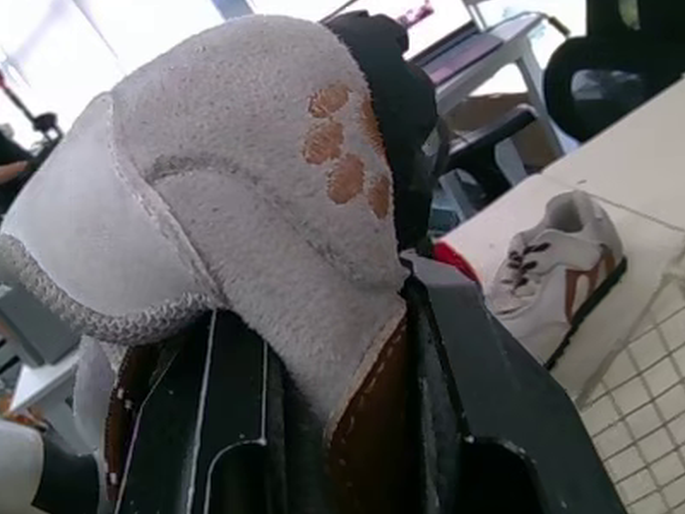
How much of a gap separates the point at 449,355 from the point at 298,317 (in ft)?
0.05

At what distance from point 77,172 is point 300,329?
34 millimetres

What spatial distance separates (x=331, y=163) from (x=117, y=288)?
0.092ft

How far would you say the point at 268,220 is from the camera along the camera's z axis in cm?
7.3

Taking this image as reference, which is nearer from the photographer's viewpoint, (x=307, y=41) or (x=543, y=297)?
(x=307, y=41)

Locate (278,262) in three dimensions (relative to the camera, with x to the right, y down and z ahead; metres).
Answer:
(-0.007, 0.001, 0.072)

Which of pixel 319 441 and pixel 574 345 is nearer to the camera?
pixel 319 441

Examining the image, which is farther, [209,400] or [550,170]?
[550,170]

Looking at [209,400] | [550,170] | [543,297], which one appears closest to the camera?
[209,400]

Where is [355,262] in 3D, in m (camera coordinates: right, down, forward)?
(0.001, 0.001, 0.075)

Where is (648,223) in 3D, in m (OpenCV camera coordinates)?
(0.242, -0.027, 0.544)

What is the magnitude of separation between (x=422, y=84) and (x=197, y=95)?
0.05 meters

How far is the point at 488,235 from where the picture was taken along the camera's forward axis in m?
0.68

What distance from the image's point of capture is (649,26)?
996 millimetres

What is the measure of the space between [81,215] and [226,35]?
1.11 inches

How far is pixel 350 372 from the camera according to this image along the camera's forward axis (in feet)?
0.24

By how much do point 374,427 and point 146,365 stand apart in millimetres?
27

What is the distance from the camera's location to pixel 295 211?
73mm

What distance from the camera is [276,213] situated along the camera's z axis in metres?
0.07

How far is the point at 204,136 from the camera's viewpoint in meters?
0.07

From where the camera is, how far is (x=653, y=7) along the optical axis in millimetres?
982

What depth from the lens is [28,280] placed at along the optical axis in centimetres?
8.0

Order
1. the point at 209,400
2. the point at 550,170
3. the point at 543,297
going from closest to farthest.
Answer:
the point at 209,400, the point at 543,297, the point at 550,170
